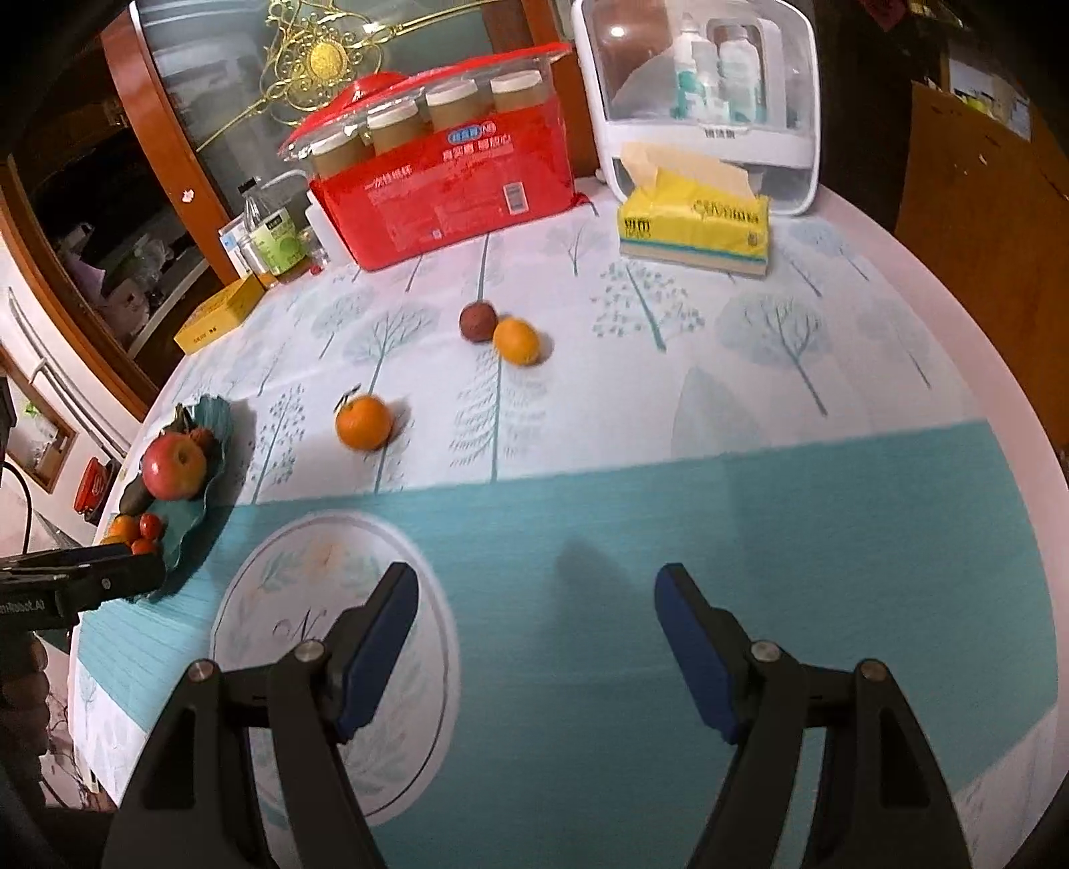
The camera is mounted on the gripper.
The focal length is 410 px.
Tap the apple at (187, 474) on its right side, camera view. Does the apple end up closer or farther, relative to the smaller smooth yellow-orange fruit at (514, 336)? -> farther
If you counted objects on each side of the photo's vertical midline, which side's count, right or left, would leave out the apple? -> right
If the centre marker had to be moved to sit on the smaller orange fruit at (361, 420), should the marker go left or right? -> left
